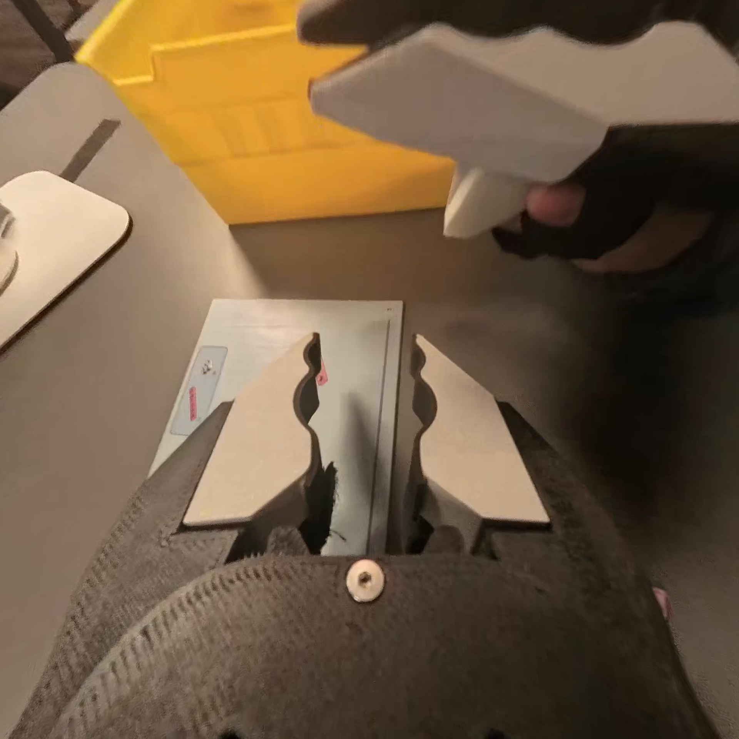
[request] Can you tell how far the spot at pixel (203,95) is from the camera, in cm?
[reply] 14.5
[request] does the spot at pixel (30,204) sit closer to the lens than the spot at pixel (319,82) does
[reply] No.
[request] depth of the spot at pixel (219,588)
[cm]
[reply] 4.9
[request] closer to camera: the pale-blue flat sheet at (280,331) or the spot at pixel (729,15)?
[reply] spot at pixel (729,15)
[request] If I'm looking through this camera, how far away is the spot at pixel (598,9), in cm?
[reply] 7.9
